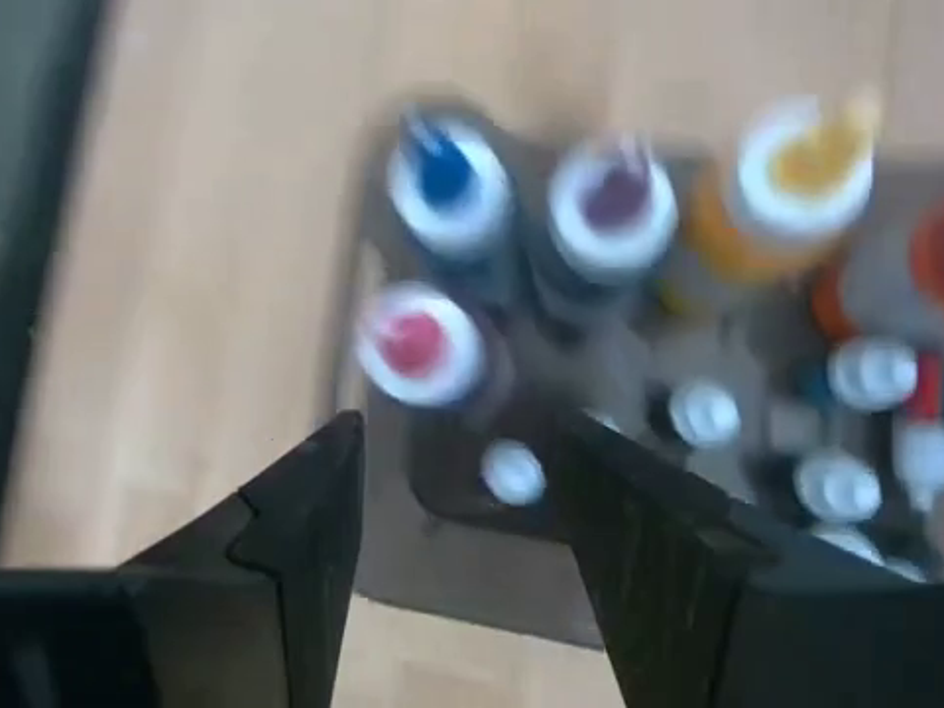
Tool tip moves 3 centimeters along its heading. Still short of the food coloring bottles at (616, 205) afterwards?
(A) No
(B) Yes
B
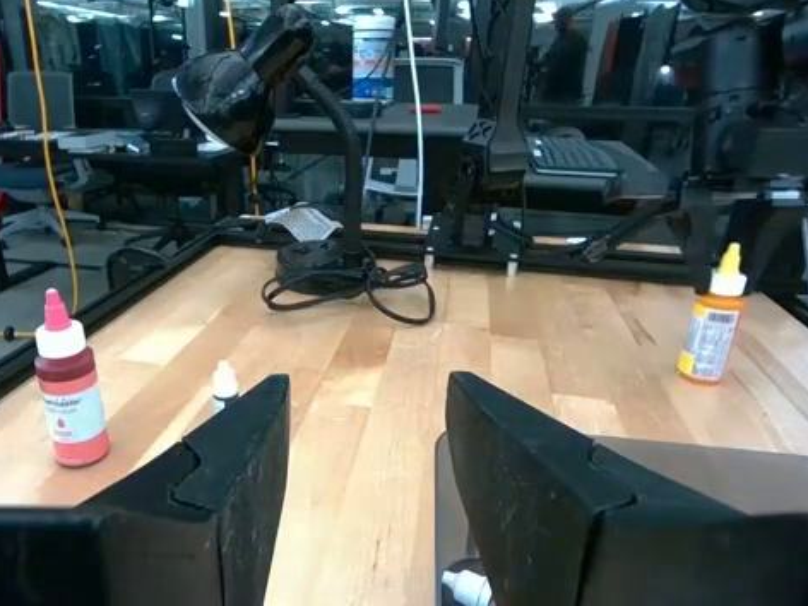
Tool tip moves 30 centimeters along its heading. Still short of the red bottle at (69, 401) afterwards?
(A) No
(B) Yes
A
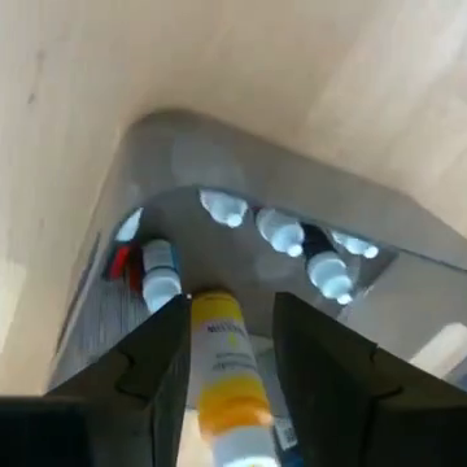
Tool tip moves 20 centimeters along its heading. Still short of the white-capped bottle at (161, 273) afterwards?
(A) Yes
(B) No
B
